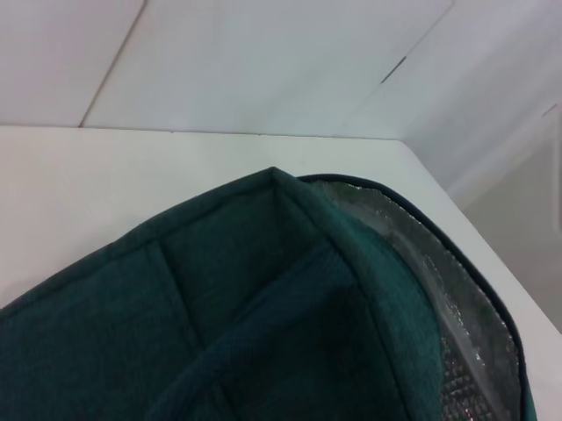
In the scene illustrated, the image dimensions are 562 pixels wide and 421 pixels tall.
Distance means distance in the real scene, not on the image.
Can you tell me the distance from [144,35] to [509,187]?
139.3 centimetres

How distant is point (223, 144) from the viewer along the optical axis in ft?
1.930

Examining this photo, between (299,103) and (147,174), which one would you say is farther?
(299,103)

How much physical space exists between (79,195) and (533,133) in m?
1.193

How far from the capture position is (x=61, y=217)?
398mm

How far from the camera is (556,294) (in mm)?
1557

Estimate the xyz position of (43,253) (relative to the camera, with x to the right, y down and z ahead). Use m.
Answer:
(-0.159, 0.028, 0.370)

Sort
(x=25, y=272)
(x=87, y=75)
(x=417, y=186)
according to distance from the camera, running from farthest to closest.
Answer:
(x=417, y=186) → (x=87, y=75) → (x=25, y=272)

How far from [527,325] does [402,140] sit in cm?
34.4

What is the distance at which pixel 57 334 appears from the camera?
12.06 inches

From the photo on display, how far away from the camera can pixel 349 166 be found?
742mm

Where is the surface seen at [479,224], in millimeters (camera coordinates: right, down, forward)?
(623, 34, 1639)

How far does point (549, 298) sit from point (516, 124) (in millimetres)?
660

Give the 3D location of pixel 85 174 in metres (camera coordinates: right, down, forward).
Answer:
(-0.154, -0.031, 0.438)

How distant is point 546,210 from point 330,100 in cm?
112.1

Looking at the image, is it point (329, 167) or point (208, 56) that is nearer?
point (208, 56)

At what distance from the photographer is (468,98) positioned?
879mm

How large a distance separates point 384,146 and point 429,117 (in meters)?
0.090

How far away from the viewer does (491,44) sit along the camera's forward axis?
74.3cm

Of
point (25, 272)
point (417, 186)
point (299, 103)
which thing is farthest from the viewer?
point (417, 186)

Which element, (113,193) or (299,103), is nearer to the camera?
(113,193)

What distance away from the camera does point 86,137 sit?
46.6 centimetres

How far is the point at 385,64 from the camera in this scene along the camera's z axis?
0.639m
